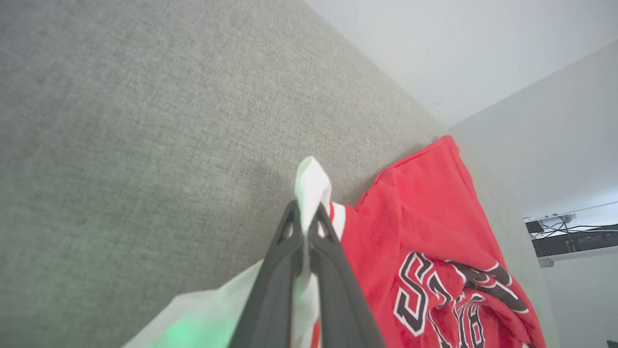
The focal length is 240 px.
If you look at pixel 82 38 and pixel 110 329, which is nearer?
pixel 110 329

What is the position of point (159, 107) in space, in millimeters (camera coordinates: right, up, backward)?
(-74, 29, -117)

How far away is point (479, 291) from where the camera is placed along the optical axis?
0.196m

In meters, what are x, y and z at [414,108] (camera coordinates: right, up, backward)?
(0.149, 0.077, -0.326)

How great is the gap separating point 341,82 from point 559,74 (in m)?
0.656

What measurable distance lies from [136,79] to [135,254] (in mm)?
84

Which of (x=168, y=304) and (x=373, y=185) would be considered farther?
(x=373, y=185)

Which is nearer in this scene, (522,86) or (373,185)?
(373,185)

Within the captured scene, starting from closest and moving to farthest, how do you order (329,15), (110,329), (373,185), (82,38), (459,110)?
1. (110,329)
2. (82,38)
3. (373,185)
4. (329,15)
5. (459,110)

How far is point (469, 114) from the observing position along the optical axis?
63.7cm

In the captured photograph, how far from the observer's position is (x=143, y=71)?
0.120 metres

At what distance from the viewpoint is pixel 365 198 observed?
160mm

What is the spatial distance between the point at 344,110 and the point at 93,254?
0.613 ft

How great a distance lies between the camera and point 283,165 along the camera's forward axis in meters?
0.145

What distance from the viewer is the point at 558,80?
541 millimetres

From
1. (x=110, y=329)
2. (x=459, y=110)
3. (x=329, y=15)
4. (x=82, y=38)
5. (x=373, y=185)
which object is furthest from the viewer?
(x=459, y=110)

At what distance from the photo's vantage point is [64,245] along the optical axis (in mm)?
80

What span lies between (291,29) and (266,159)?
0.146 meters

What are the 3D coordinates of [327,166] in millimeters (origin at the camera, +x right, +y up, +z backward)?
(14, -1, -167)

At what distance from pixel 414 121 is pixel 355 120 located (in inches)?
5.06

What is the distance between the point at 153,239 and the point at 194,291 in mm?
27

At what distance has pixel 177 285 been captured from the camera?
9.5cm

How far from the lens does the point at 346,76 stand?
0.793ft
